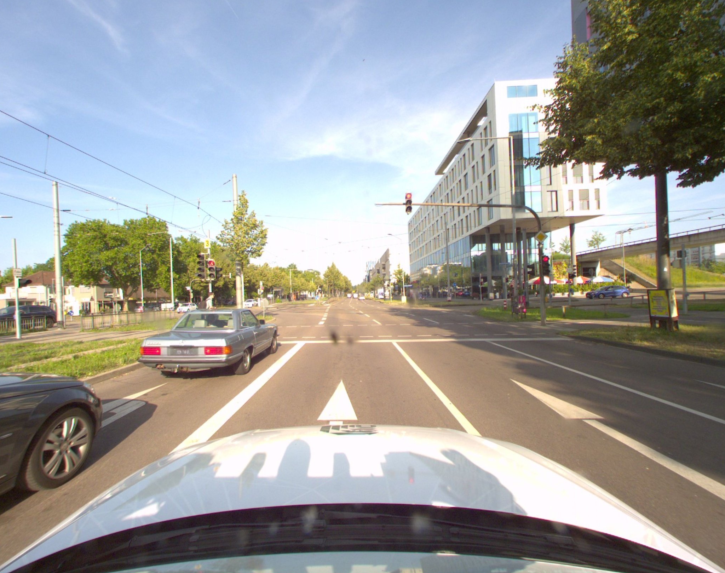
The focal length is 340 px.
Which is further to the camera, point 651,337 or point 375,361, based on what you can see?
point 651,337

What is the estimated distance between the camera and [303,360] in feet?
26.3

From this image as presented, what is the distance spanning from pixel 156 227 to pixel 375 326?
53009 mm

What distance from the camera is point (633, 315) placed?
1819cm

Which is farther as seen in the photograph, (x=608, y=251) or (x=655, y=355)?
(x=608, y=251)

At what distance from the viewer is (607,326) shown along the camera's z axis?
529 inches

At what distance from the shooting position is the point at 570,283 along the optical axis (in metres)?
58.8

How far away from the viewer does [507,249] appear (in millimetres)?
58465

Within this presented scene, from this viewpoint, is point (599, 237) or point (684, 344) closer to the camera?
point (684, 344)

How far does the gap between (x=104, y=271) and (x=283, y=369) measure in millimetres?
64231

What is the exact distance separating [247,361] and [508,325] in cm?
1285

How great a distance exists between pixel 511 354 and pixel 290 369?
5.48 metres

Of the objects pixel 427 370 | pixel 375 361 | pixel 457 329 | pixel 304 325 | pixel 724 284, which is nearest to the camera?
pixel 427 370

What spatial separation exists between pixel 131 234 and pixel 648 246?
254 ft

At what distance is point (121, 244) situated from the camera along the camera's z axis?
2042 inches

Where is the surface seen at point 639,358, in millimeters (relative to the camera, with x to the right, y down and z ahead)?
(6272, 1623, 8156)

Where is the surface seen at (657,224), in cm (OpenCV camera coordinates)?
(937, -193, 1158)

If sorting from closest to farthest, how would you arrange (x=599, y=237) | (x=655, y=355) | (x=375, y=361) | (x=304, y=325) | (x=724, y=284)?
(x=375, y=361) → (x=655, y=355) → (x=304, y=325) → (x=724, y=284) → (x=599, y=237)

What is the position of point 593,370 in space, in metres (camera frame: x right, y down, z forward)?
(4.48, 1.63, 6.95)

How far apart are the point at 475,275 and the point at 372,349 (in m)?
52.1

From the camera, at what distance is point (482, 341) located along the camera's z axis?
11.1m

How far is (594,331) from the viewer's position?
40.3 ft

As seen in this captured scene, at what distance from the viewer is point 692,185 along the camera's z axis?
9816 mm
